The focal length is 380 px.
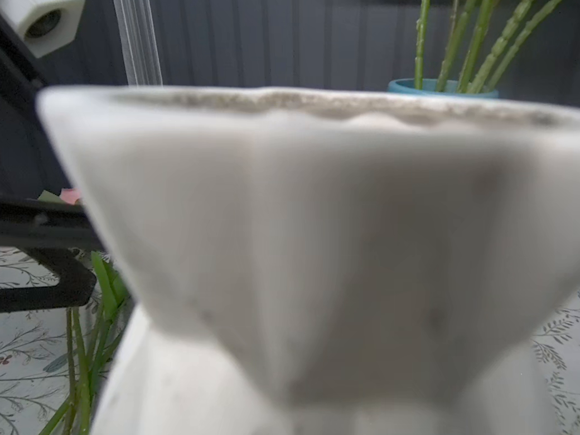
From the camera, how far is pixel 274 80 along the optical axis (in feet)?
2.187

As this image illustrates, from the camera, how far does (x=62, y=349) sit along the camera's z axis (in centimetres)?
35.8

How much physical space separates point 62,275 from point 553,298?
0.203 m

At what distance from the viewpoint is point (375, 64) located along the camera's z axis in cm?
57.4

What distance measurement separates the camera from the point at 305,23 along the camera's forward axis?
603mm

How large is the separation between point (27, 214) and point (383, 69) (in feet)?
1.830

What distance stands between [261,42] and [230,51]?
6.9 cm

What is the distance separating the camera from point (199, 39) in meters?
0.709

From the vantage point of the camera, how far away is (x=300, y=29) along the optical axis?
1.999ft

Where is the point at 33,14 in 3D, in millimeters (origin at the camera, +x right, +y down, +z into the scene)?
(-100, -75, 159)

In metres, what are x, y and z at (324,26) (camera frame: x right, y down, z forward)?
(0.056, -0.280, 0.589)

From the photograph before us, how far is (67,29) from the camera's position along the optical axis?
18.5 centimetres

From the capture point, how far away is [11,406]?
30.8 centimetres

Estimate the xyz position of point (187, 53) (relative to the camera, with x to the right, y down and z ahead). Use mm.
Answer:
(-189, -290, 732)

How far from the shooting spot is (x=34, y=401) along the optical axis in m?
0.310

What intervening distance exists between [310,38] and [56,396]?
1.788 feet
